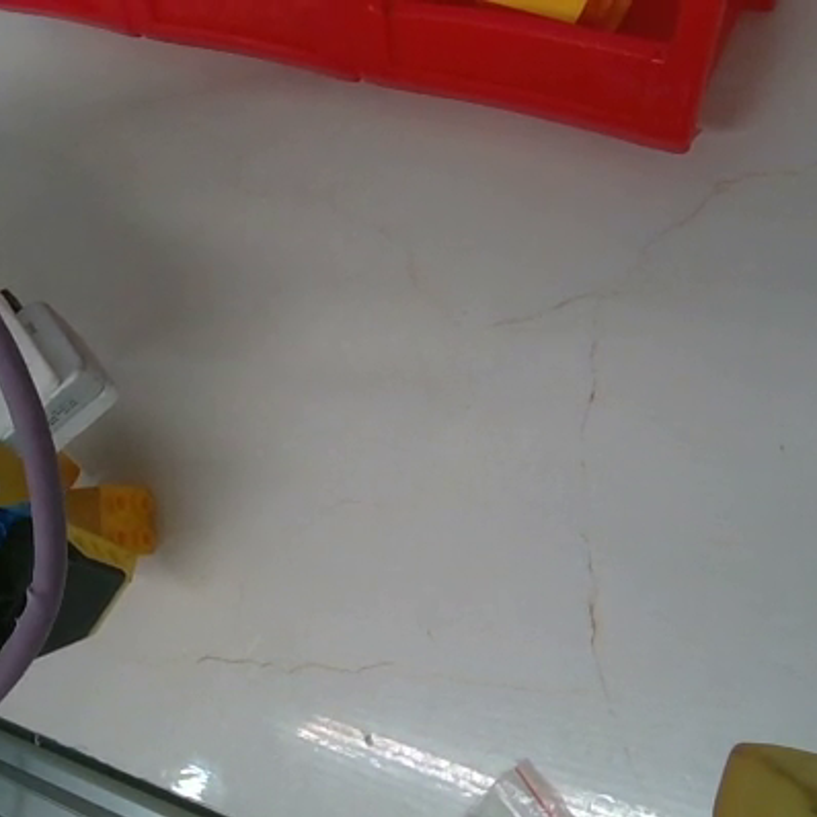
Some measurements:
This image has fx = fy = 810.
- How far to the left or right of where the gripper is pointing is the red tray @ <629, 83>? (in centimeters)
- right: 9.1 cm
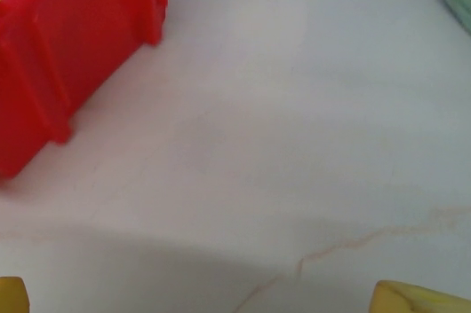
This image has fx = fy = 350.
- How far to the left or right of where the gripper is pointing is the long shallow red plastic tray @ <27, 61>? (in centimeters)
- left: 6.7 cm
